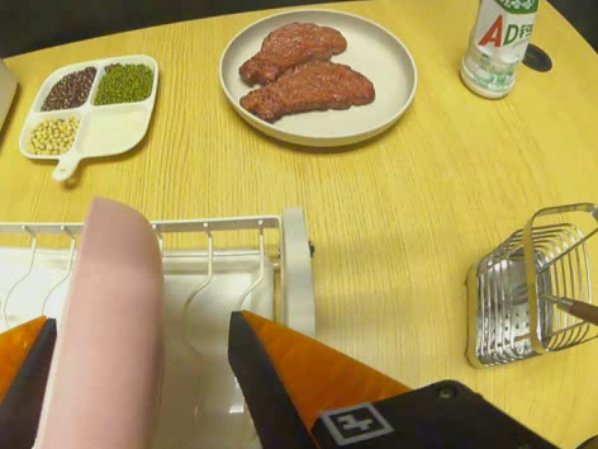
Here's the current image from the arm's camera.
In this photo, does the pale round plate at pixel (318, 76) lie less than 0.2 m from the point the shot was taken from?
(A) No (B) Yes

A

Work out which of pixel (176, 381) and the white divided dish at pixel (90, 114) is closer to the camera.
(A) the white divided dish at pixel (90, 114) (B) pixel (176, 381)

B

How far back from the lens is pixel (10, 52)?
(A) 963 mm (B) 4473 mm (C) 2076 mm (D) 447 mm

D

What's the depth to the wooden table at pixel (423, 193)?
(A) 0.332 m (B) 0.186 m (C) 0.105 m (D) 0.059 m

A

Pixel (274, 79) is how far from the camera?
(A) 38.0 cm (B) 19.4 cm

A

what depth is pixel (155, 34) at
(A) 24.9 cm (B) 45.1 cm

B

